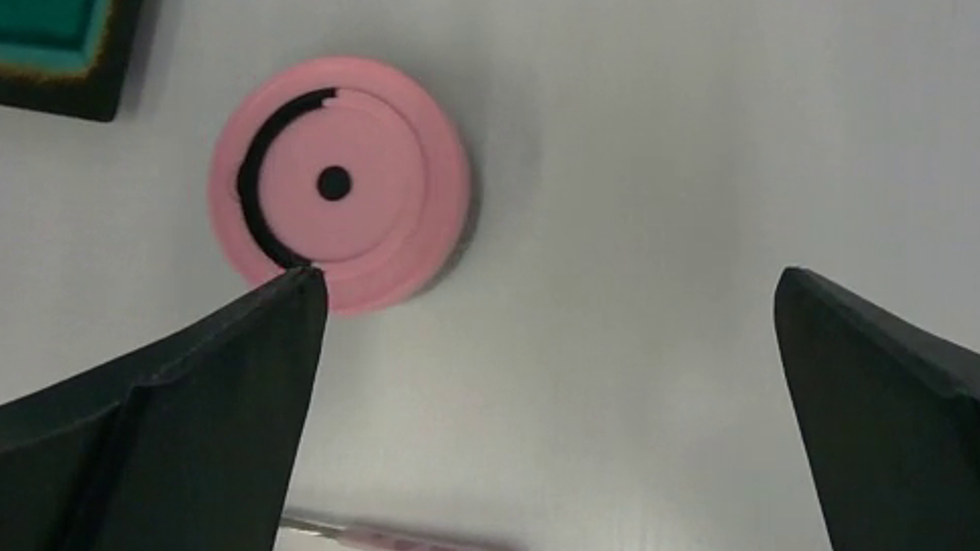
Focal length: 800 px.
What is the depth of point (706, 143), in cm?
43.1
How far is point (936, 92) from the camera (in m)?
0.424
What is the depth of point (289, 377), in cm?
13.1
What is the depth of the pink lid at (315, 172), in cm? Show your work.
True span ≈ 12.6 cm
Edge pixels: (218, 139), (464, 223)
Apparent span = √((464 - 218)² + (223 - 139)²) = 260 px
Distance = focal length · true span / apparent span = 800 · 12.6 / 260 = 38.8 cm
